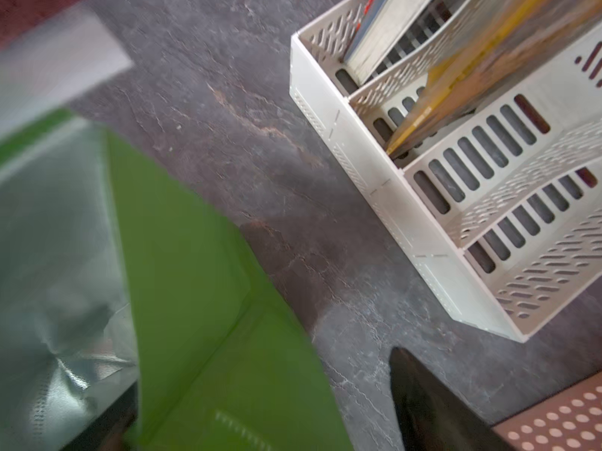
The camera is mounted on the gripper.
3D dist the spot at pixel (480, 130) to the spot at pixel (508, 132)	0.03 meters
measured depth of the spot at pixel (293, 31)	0.34 meters
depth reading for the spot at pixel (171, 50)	0.33 meters
